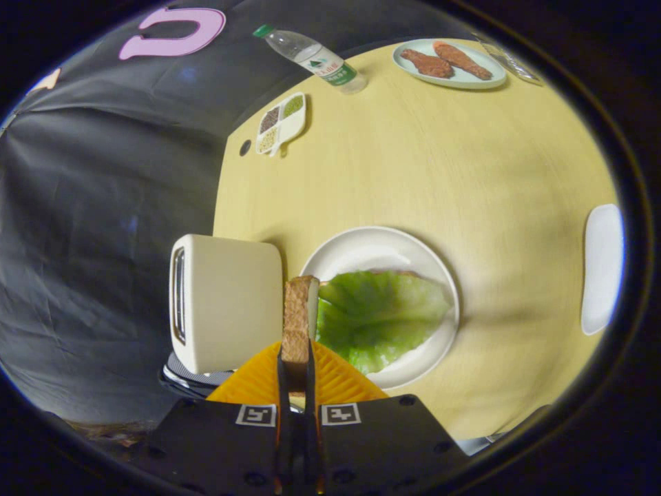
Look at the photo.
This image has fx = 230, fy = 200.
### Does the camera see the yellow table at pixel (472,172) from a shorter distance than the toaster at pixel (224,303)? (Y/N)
Y

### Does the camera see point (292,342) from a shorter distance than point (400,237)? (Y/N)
Y

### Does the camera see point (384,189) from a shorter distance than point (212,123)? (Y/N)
Y

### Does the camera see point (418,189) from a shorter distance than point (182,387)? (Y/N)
Y

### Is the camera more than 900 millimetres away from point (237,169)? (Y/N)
N

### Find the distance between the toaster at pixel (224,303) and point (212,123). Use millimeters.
760 millimetres

